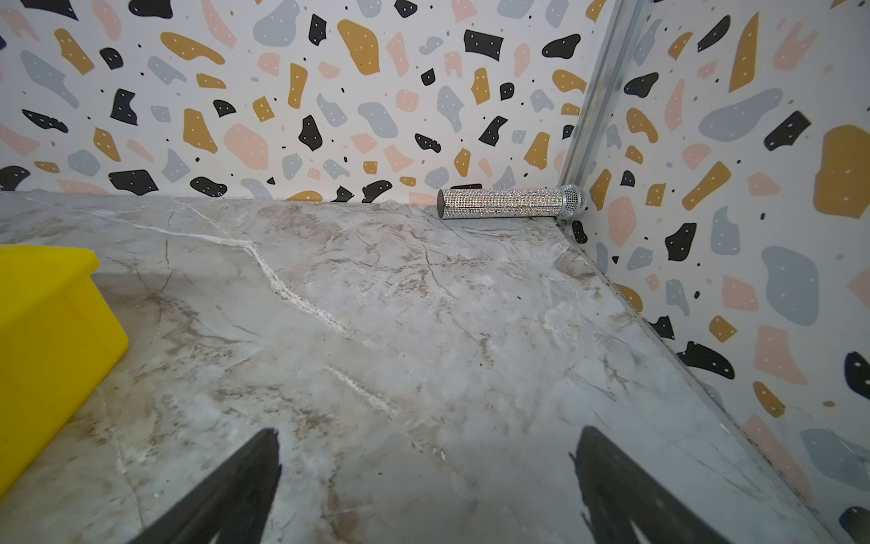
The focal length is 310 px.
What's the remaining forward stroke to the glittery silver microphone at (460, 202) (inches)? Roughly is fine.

14 in in the pointing direction.

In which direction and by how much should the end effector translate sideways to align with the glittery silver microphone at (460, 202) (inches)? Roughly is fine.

Just about 2 in to the right.

